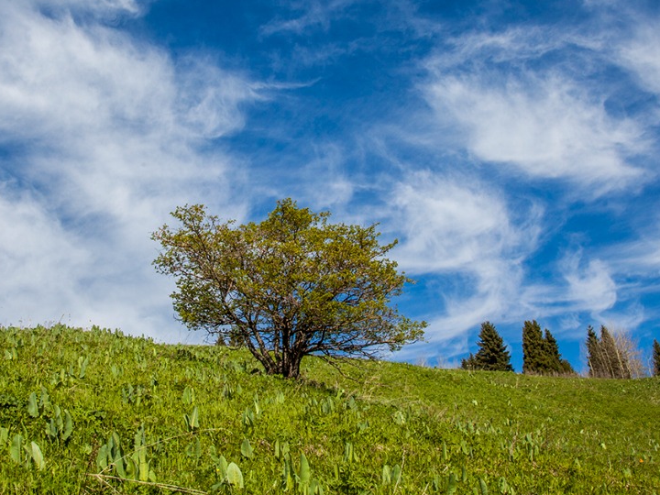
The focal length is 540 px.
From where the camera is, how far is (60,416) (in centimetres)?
706

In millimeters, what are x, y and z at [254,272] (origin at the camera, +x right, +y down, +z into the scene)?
(-2544, 845, 17784)

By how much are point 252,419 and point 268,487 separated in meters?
2.72

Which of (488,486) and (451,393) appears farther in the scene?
(451,393)

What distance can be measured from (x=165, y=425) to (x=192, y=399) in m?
1.51

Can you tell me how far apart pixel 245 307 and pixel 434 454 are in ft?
33.1

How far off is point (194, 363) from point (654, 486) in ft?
33.8

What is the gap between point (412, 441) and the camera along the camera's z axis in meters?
9.59

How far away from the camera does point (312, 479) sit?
670 centimetres

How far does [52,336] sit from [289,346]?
24.1 feet

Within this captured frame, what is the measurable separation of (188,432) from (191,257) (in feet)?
35.9

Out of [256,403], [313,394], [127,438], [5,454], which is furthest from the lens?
[313,394]

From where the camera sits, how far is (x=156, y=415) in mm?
8375

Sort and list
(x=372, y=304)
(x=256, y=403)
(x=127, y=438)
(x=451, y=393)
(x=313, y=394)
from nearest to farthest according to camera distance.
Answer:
1. (x=127, y=438)
2. (x=256, y=403)
3. (x=313, y=394)
4. (x=372, y=304)
5. (x=451, y=393)

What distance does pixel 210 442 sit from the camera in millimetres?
7619

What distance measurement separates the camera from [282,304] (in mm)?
17812

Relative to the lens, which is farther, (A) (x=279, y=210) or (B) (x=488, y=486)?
(A) (x=279, y=210)

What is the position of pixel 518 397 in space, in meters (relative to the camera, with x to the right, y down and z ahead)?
(11.39, 9.18, 35.76)

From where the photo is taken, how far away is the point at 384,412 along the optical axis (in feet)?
39.8

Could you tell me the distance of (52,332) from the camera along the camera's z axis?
1720cm

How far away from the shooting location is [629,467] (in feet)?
40.1

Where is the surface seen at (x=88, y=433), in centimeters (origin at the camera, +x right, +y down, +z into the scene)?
(-318, 243, 712)

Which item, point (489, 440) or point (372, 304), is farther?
point (372, 304)
